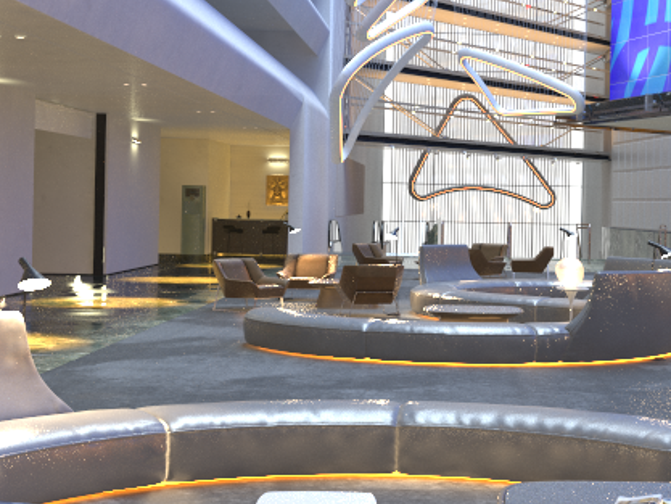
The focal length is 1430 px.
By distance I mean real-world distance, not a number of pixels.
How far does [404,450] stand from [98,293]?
17079 millimetres

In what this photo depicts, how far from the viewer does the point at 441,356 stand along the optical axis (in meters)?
14.5

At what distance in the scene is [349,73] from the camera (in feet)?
119

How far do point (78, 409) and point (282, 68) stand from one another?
2360cm

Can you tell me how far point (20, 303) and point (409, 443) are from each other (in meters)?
15.0

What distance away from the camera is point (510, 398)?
1216cm

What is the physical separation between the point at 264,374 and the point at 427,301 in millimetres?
6885

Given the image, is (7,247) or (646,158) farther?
(646,158)

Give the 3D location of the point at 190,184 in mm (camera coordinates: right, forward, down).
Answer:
(-4313, 43269, -2040)

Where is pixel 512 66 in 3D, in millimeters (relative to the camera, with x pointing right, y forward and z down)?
(5273, 42095, -5518)

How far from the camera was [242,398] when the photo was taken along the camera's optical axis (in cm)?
1204

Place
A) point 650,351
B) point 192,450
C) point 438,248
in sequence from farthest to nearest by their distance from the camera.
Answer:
1. point 438,248
2. point 650,351
3. point 192,450

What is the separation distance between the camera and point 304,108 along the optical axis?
35812 millimetres

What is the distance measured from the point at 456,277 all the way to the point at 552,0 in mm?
38161

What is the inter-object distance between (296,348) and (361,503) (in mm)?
10214

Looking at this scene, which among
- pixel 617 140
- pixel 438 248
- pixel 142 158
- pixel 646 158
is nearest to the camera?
pixel 438 248

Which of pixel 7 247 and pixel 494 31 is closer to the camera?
pixel 7 247

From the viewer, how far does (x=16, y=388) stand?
8.35 m

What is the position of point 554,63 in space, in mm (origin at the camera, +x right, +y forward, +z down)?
(9186, 59177, -7910)

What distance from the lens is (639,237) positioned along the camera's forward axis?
57.7 m

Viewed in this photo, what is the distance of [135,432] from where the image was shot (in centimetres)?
811

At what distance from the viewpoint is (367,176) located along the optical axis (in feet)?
208

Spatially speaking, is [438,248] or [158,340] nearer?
[158,340]
